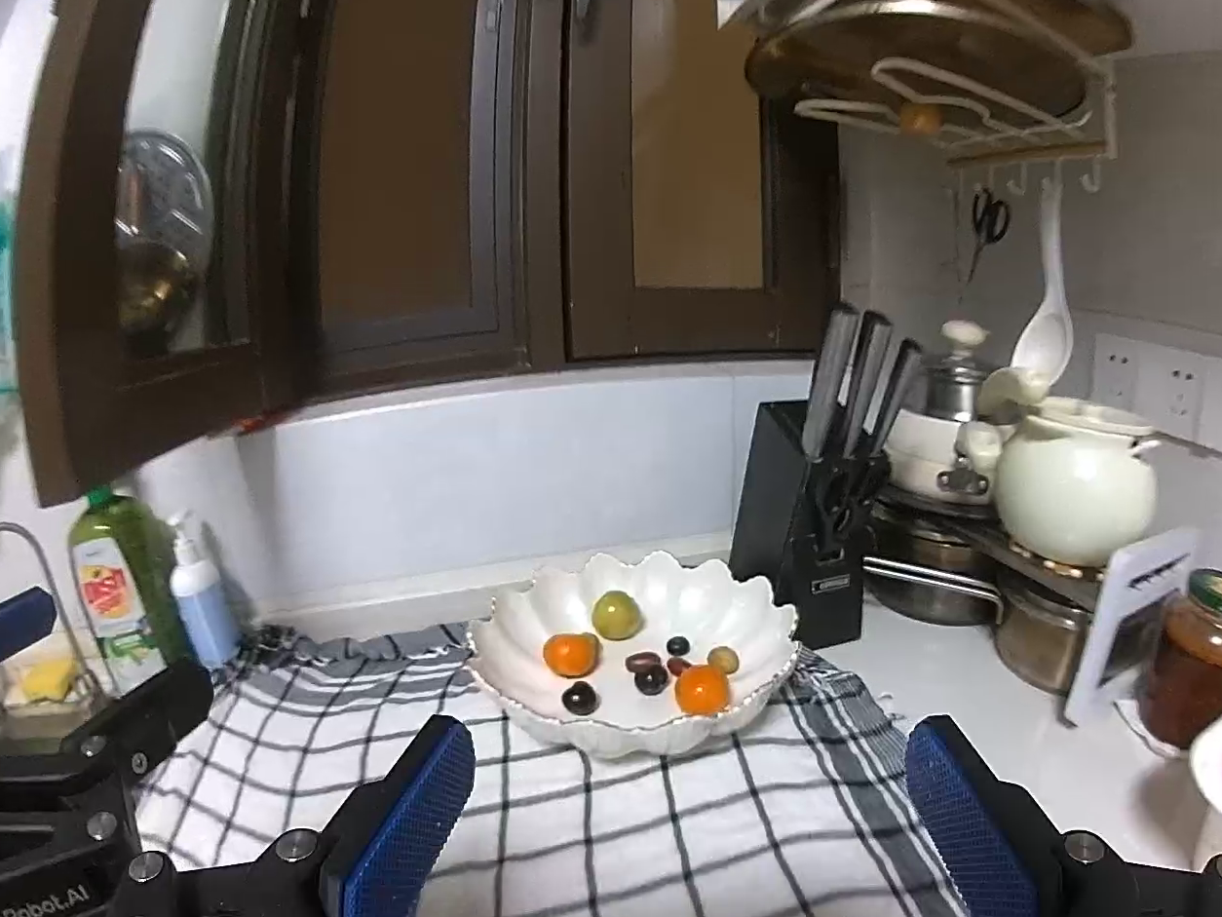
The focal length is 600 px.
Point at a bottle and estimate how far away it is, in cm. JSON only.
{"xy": [212, 632], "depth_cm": 47.8}
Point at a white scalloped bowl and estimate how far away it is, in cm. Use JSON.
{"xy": [706, 606], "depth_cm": 60.0}
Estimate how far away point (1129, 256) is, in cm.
45.5
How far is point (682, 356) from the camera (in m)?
0.694
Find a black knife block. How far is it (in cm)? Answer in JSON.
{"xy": [814, 561], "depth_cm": 55.8}
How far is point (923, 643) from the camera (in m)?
0.588
